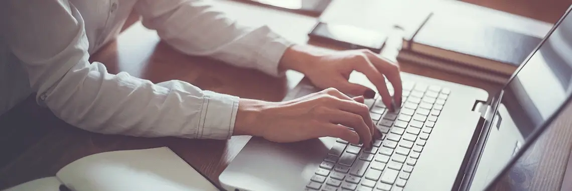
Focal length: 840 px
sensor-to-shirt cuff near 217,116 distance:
1.110 m
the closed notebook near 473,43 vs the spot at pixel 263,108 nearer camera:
the spot at pixel 263,108
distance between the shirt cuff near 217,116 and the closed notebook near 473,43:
0.437 m
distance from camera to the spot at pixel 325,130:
1.088 m
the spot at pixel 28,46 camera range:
1.074 m
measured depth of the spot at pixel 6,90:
1.187 m
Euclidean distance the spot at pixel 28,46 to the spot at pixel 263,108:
0.314 m
